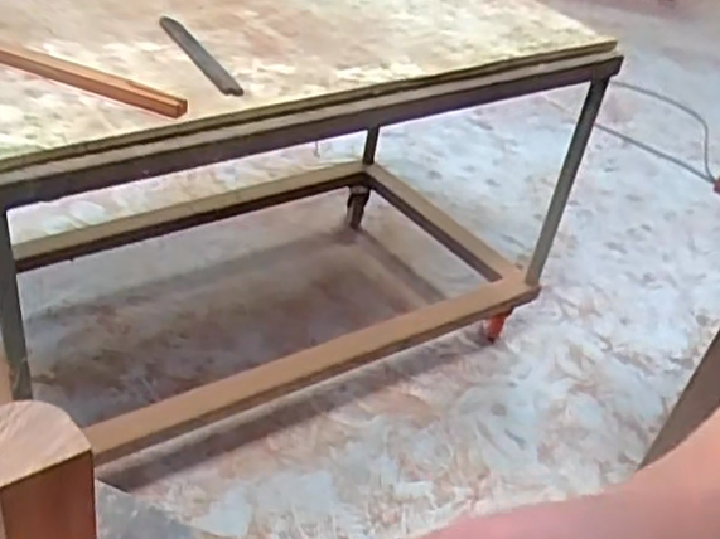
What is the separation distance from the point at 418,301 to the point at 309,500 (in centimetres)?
63.5

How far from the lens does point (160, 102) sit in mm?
1085

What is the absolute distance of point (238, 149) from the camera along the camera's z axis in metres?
1.109

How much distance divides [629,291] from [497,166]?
1.867 ft

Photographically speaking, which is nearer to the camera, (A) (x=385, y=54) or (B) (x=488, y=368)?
(A) (x=385, y=54)

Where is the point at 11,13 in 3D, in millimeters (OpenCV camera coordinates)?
(-552, -408, 1262)

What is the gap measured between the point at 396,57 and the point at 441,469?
2.541 feet

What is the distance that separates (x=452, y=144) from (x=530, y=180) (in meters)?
0.254

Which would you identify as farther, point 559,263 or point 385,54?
point 559,263

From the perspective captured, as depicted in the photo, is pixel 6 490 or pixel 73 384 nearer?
pixel 6 490

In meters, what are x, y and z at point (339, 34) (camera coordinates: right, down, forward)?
(-0.037, -0.390, 1.384)

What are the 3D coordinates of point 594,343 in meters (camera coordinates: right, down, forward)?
(0.536, 0.173, 1.937)

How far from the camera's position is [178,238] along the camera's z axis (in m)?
1.934

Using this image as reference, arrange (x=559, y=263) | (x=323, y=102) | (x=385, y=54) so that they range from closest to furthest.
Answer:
(x=323, y=102)
(x=385, y=54)
(x=559, y=263)

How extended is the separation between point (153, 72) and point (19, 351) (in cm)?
44.8

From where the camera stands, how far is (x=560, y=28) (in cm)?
150.7

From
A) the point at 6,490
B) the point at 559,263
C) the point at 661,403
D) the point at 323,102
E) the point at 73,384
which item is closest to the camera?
the point at 6,490

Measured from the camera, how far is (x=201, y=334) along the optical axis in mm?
1766

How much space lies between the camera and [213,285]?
1.924 m

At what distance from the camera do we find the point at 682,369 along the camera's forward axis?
1890mm

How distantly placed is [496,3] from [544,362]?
0.773 meters

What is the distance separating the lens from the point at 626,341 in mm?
1945

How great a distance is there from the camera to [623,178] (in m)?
2.500
